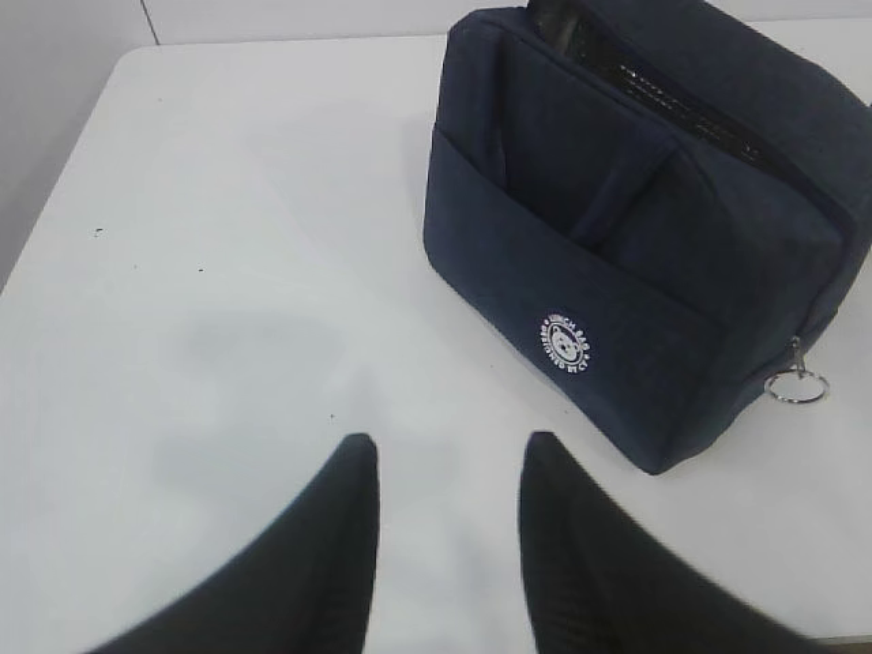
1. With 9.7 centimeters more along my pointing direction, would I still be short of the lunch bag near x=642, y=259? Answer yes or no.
yes
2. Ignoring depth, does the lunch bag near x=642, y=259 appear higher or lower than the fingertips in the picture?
higher
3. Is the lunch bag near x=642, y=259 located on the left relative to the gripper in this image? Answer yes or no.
no
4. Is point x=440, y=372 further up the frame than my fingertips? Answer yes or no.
yes
